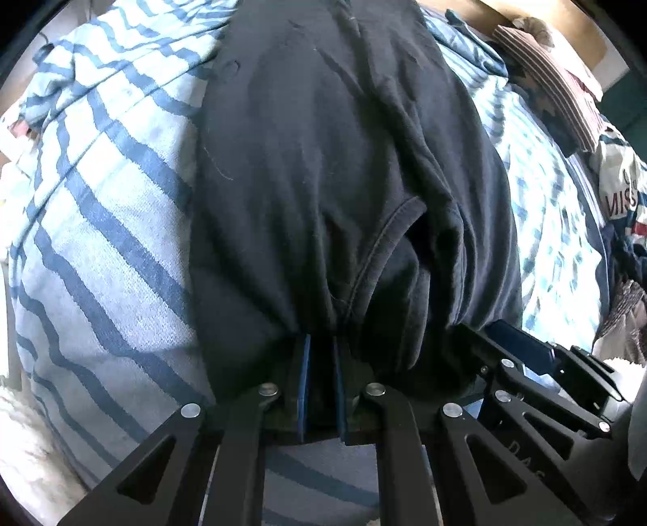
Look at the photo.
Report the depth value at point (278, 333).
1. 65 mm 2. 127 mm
2. 127 mm
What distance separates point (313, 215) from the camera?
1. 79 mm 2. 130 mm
2. 130 mm
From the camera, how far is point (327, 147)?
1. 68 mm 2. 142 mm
2. 142 mm
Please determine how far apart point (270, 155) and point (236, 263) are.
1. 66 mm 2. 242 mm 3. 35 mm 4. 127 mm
1. 66 mm
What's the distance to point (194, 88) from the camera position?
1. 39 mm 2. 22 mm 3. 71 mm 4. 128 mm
4. 128 mm
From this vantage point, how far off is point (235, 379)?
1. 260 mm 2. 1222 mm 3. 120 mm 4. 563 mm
3. 120 mm
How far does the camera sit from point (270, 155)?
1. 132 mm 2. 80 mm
1. 132 mm
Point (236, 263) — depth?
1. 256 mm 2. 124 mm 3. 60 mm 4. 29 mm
2. 124 mm
